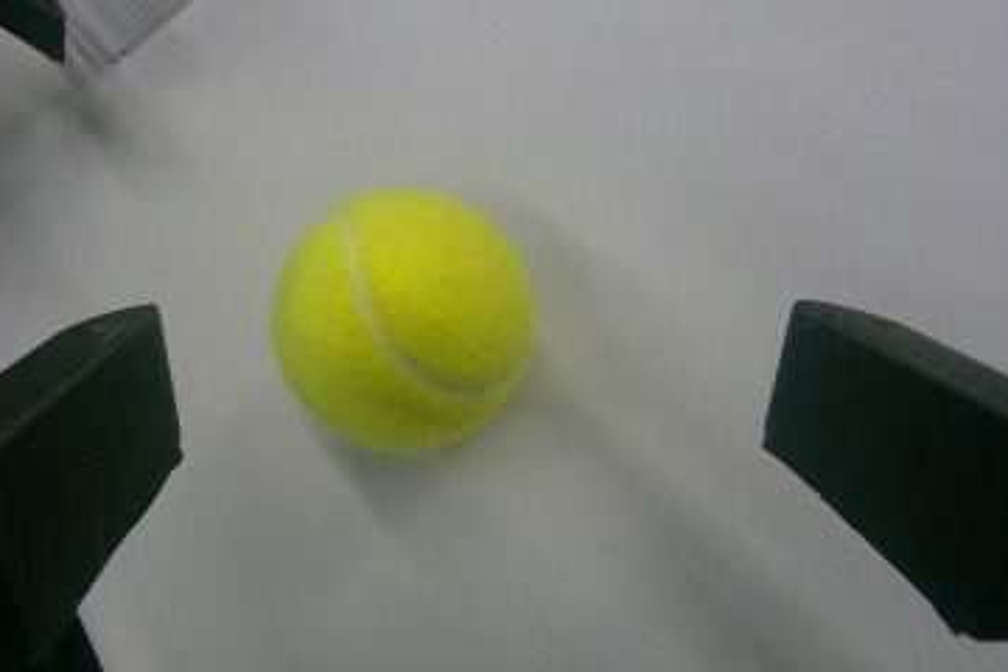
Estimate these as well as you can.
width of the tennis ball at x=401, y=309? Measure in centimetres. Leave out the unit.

6.1

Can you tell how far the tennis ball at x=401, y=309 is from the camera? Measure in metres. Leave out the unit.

0.128

